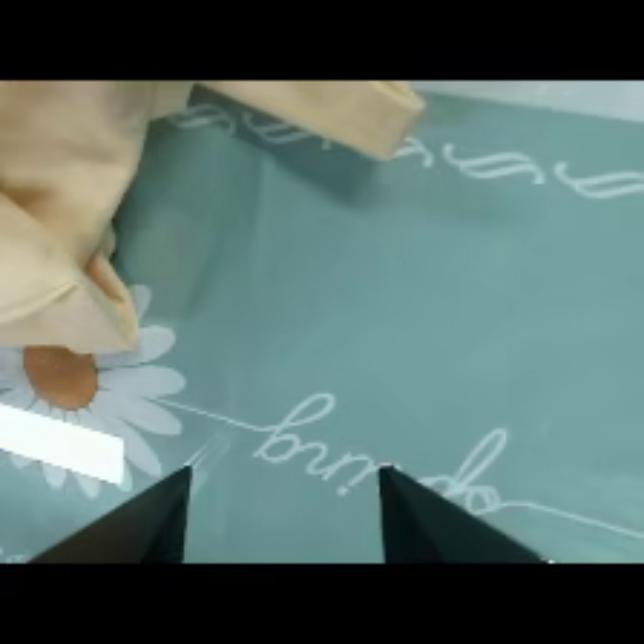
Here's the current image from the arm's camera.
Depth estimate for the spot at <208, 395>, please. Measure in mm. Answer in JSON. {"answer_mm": 274}
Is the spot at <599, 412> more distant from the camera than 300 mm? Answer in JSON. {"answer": false}
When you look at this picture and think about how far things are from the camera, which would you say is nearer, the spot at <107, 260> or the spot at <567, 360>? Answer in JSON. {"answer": "spot at <567, 360>"}
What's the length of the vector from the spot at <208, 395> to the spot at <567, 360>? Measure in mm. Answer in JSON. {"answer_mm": 138}
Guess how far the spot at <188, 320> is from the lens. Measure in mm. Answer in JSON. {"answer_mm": 266}
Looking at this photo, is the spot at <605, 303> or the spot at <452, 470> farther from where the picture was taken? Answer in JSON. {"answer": "spot at <452, 470>"}
